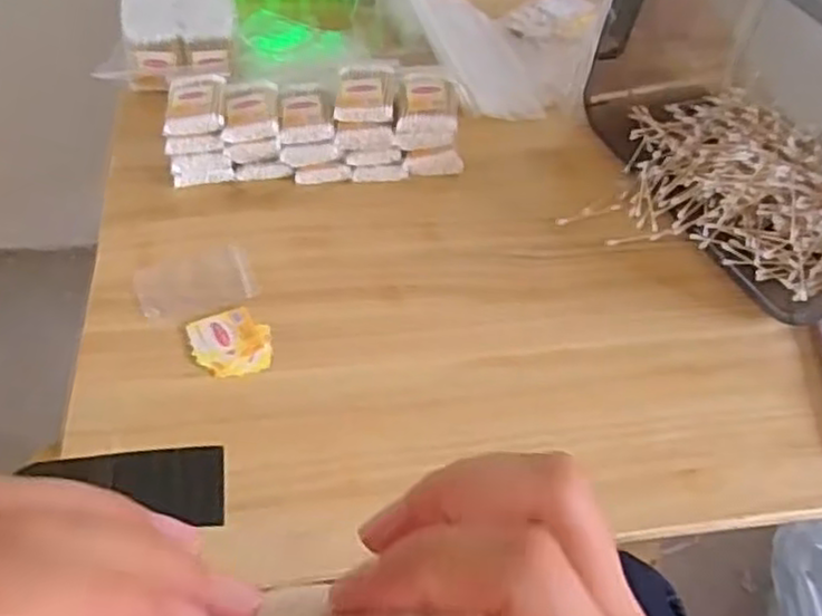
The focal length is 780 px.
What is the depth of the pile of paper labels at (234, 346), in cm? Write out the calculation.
Endpoints: (187, 340), (272, 340)
Actual span ≈ 7.2 cm
Span in pixels = 272 − 187 = 85 px
Distance = focal length × actual span / span in pixels = 780 × 7.2 / 85 = 66.1 cm
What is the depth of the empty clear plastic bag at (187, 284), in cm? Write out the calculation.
Endpoints: (137, 301), (249, 268)
Actual span ≈ 10.5 cm
Span in pixels = √((249 − 137)² + (301 − 268)²) = 117 px
Distance = focal length × actual span / span in pixels = 780 × 10.5 / 117 = 70.0 cm
